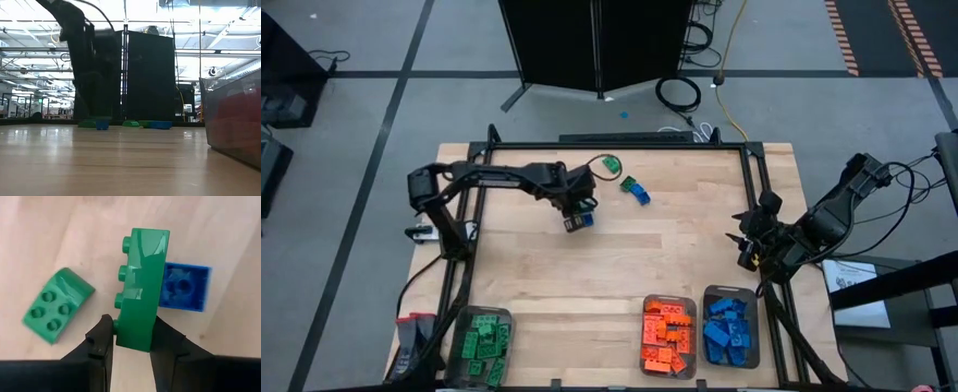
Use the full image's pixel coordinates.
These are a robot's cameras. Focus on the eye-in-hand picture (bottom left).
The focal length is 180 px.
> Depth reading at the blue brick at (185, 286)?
12.0 centimeters
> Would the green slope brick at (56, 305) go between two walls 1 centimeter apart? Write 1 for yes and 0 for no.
0
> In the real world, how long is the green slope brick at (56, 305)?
5.6 centimeters
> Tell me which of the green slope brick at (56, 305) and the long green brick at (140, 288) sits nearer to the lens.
the long green brick
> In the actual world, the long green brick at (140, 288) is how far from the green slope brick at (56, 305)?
7.3 centimeters
